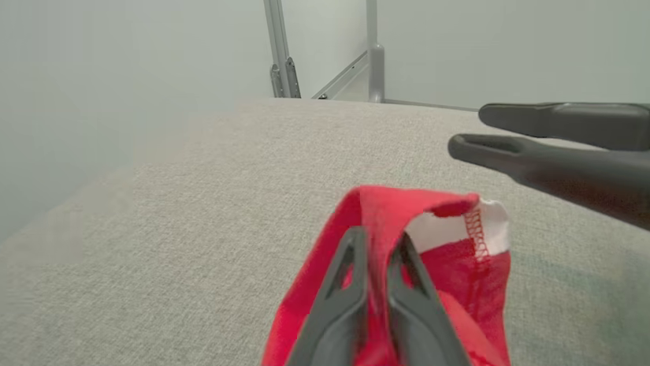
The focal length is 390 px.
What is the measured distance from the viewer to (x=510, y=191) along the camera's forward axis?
0.283 metres

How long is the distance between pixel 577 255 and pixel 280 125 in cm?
31.1

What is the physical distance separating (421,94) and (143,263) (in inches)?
37.74

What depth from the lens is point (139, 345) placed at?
19.1 cm

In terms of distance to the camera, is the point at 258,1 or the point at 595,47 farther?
the point at 258,1

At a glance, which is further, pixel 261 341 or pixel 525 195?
pixel 525 195

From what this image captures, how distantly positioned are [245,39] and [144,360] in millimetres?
921

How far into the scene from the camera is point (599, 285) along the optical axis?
0.199 metres

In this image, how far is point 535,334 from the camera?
17.7cm

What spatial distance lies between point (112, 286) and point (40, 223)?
0.119m

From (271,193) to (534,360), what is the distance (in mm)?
210

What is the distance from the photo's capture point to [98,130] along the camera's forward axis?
0.690 m

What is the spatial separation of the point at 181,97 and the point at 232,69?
6.84 inches

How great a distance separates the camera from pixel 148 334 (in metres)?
0.196

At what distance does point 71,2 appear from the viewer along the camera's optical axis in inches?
24.53

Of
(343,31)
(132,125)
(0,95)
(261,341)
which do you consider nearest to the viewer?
(261,341)

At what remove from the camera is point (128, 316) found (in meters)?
0.208

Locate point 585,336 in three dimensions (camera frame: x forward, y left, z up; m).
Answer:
(0.174, -0.133, -0.079)

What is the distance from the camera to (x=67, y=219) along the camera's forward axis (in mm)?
305

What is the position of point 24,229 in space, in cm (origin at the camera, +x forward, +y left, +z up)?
(30.1, 21.3, -3.4)

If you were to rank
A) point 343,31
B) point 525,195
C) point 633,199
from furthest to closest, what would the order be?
1. point 343,31
2. point 525,195
3. point 633,199

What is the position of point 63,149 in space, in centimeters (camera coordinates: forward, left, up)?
(64.7, 39.3, 4.9)

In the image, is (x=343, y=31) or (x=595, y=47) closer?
(x=595, y=47)
